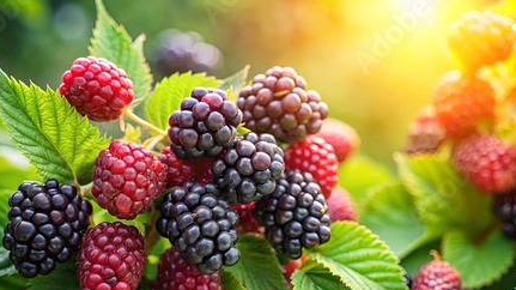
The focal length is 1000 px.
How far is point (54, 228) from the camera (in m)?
0.245
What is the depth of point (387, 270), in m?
0.269
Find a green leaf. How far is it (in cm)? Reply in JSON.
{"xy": [48, 130], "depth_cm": 25.3}
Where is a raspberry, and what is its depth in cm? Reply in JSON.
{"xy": [44, 225], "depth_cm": 24.3}
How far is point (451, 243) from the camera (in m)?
0.319
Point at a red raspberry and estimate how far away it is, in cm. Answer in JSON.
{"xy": [110, 264], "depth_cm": 24.1}
